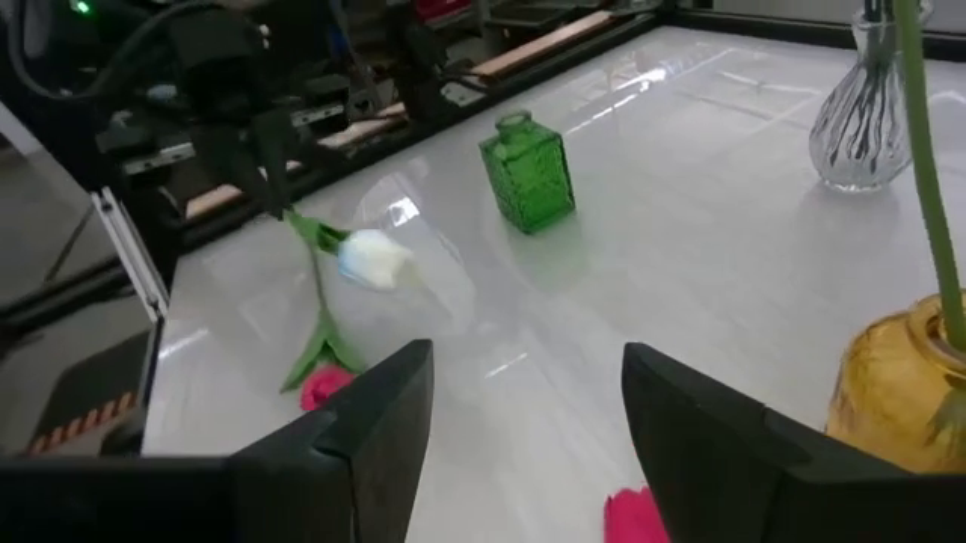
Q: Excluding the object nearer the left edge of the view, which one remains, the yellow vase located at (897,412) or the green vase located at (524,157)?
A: the yellow vase
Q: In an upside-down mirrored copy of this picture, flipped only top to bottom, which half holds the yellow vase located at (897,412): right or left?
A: right
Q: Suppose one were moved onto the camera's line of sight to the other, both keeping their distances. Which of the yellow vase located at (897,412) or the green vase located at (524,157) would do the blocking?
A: the yellow vase
